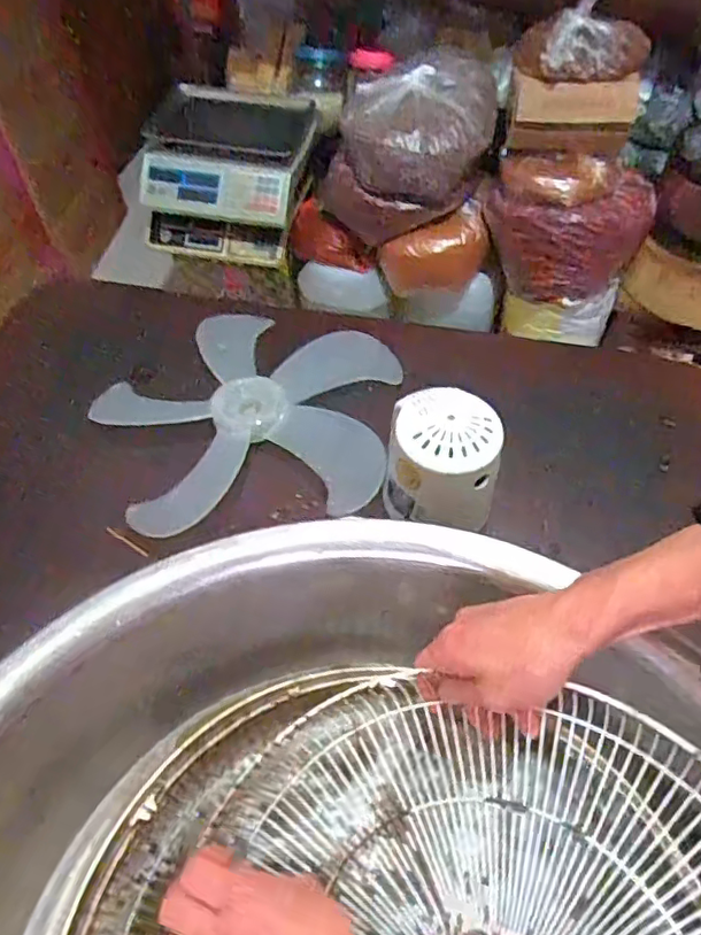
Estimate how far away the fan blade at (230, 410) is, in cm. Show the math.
Opposite edges: (115, 384), (401, 382)
Actual size ≈ 34.4 cm
Apparent size = sqrt((401 - 115)^2 + (384 - 382)^2) = 286 px
Focal length ≈ 660 px
Depth = focal length * actual size / apparent size = 660 * 34.4 / 286 = 79.4 cm
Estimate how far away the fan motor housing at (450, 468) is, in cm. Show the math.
Opposite edges: (445, 387), (445, 527)
Actual size ≈ 14.3 cm
Apparent size = 527 - 387 = 140 px
Depth = focal length * actual size / apparent size = 660 * 14.3 / 140 = 67.4 cm
